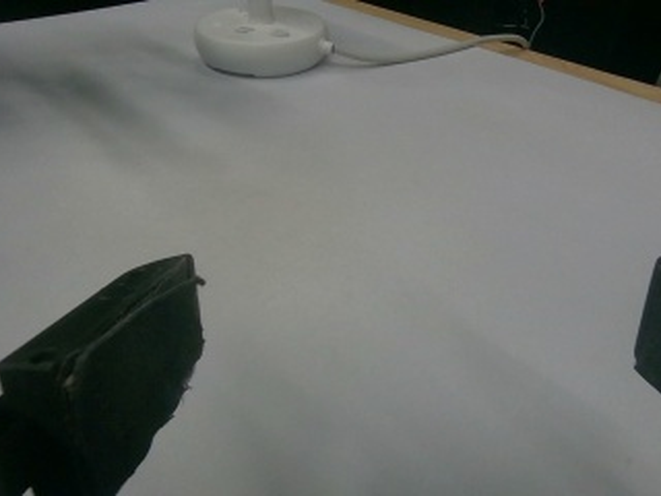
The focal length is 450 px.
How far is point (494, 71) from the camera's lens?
403 mm

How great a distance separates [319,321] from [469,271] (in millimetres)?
78

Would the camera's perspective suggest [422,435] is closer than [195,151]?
Yes

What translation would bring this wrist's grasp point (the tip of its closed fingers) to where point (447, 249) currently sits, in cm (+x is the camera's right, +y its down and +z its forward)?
(4.1, -0.6, 11.5)

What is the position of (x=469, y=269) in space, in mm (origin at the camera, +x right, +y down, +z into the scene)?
(68, 11, 215)

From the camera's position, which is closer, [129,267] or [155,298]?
[155,298]

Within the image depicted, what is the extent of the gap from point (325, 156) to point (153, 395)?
9.33 inches

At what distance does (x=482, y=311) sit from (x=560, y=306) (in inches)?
1.47

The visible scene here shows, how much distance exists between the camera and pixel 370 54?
431mm

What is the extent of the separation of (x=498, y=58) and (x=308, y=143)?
24.5 cm

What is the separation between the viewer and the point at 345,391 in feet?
0.55

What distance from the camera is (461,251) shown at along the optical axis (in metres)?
0.23

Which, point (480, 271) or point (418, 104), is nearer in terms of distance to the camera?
point (480, 271)

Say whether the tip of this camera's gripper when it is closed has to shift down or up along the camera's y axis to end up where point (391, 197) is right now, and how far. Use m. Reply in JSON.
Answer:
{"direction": "up", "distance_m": 0.036}

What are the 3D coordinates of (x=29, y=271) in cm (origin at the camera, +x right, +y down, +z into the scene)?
(-13.8, 1.1, 22.0)

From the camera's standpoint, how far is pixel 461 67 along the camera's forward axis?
41.1cm

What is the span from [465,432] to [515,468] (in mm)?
19

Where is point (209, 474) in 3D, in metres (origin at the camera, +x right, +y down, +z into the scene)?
(-0.039, 0.073, 0.148)

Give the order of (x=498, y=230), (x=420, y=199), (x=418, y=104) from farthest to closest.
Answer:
(x=418, y=104), (x=420, y=199), (x=498, y=230)

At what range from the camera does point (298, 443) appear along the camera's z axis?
15.5 cm

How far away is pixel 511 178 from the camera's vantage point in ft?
0.89

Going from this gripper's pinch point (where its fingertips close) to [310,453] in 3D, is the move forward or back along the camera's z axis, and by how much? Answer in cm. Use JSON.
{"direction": "forward", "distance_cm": 4.1}

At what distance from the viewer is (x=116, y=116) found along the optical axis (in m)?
0.34

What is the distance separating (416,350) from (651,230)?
0.16 meters

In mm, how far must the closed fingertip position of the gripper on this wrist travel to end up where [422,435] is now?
75

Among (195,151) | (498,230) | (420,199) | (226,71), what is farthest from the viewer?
(226,71)

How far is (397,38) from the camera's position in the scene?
46.9 centimetres
